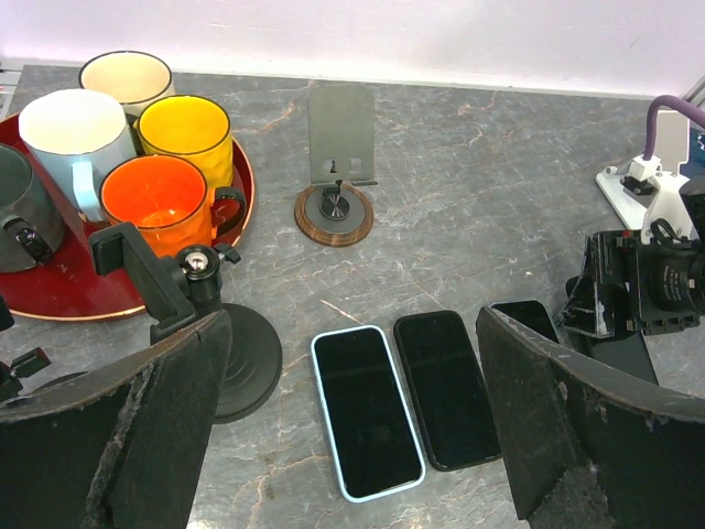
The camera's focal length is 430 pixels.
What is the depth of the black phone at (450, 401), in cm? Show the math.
True size ≈ 14.8 cm
Edge pixels: (426, 313), (468, 465)
Size in pixels = √((468 - 426)² + (465 - 313)²) = 158 px
Depth = focal length · true size / size in pixels = 430 · 14.8 / 158 = 40.3 cm
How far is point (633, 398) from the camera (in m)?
0.073
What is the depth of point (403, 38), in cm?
64.7
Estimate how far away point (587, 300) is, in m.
0.432
